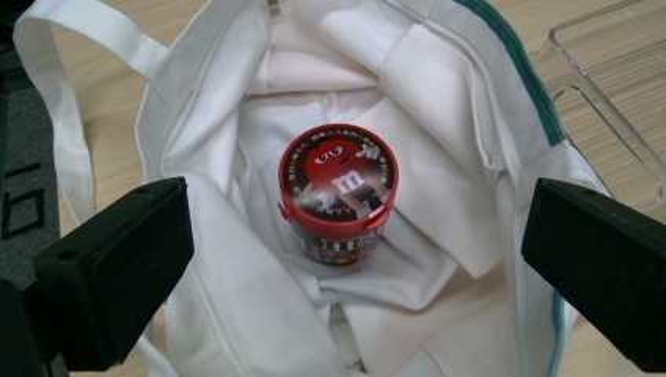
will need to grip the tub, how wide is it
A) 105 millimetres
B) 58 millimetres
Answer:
B
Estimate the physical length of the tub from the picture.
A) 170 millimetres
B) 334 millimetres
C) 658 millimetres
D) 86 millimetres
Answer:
D
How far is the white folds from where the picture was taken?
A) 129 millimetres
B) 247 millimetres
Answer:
B
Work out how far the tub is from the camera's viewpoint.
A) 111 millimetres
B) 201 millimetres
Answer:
B
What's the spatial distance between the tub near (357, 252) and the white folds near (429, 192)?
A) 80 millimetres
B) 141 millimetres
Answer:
A
